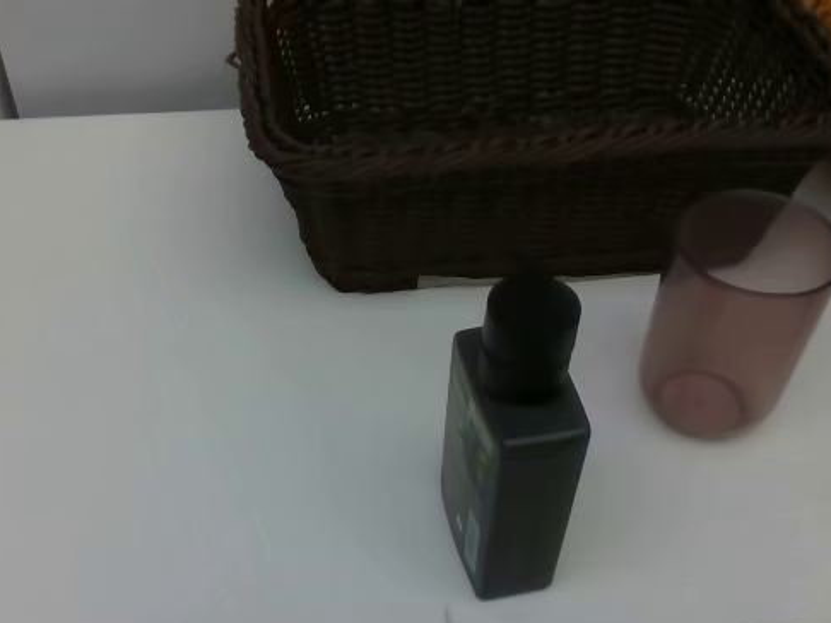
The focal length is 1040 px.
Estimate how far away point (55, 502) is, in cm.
46.6
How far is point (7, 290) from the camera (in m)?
0.56
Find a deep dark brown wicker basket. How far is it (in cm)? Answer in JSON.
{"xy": [539, 187], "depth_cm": 49.1}
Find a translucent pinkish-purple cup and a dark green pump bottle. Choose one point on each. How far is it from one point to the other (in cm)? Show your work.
Translucent pinkish-purple cup: at (736, 315), depth ≈ 42.2 cm
Dark green pump bottle: at (515, 461), depth ≈ 36.0 cm
Difference in the image plane ≈ 11.3 cm
Depth difference = 42.2 - 36.0 = 6.2 cm
Distance = √(difference in the image plane² + depth difference²) = √(11.3² + 6.2²) = 12.9 cm
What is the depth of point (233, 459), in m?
0.48
